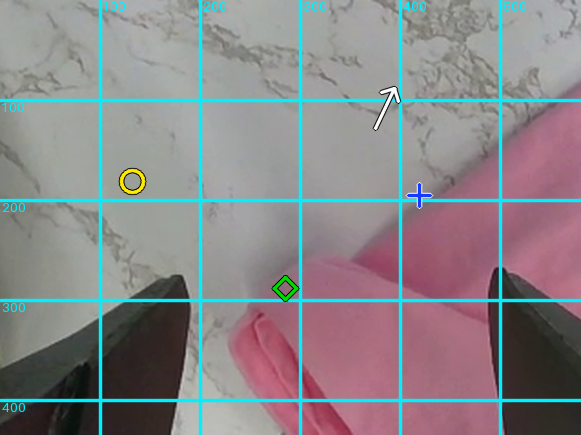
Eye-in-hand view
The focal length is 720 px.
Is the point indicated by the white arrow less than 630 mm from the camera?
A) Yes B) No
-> A)
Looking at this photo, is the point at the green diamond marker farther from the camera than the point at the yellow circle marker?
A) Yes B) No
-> B)
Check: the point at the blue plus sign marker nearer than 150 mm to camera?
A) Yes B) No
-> B)
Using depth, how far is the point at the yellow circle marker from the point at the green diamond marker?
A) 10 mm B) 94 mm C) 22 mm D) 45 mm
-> B)
